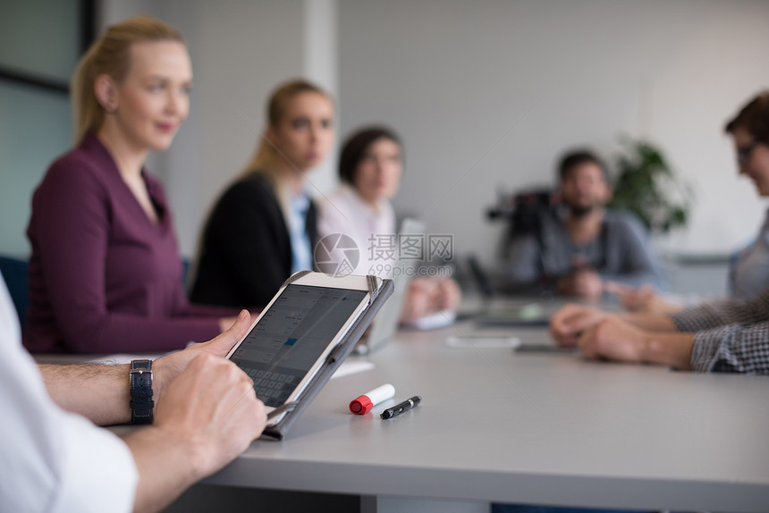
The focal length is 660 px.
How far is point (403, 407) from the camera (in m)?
0.830
